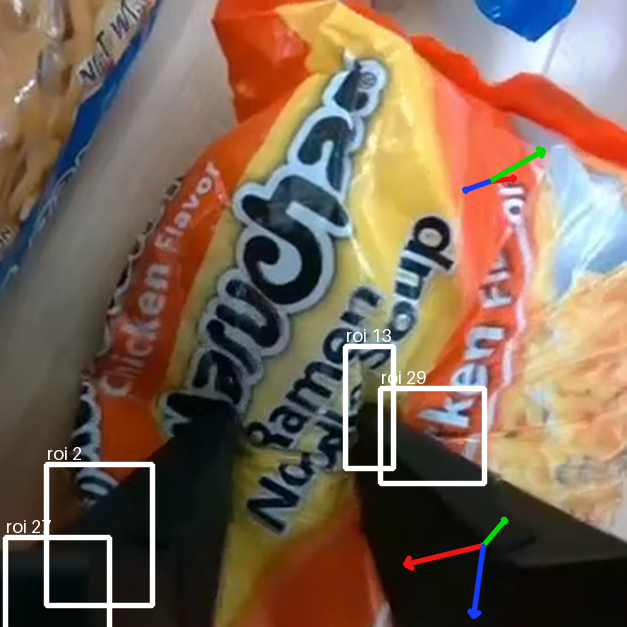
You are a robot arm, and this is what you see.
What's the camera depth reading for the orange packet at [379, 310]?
about 8.6 centimetres
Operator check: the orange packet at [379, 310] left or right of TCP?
right
